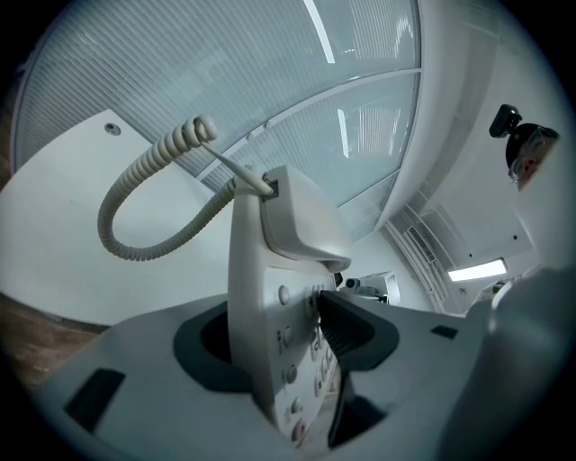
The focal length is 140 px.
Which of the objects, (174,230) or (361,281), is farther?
(174,230)

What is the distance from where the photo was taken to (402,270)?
8.865ft

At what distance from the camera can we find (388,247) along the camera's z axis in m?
2.978

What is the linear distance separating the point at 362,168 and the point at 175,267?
4.277ft

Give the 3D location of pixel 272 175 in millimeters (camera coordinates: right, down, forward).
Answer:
(-9, -29, 69)

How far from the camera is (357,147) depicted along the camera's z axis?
792 mm

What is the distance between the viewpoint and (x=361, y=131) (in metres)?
0.687

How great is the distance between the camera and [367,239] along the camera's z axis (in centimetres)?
315.4

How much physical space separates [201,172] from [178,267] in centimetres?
44.0

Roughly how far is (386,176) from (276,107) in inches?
55.00

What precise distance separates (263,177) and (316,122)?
724mm

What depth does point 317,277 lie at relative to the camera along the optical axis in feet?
0.332

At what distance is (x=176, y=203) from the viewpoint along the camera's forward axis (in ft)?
1.174

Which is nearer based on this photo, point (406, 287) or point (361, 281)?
point (361, 281)

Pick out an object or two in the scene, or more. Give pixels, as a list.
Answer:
- handset (301, 221)
- coiled cord (108, 214)

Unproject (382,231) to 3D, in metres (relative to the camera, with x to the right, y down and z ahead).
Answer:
(2.417, 0.063, 3.135)

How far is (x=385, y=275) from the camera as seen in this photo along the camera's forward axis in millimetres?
199

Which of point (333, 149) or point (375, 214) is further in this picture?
point (375, 214)
